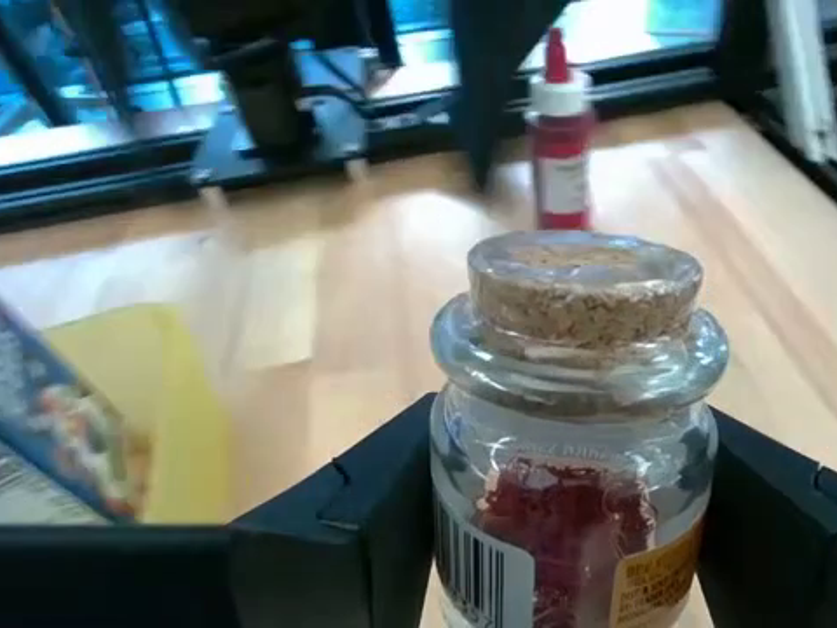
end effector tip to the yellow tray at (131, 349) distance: 22.2 centimeters
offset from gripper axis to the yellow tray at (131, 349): left by 17.5 centimeters, then down by 4.2 centimeters
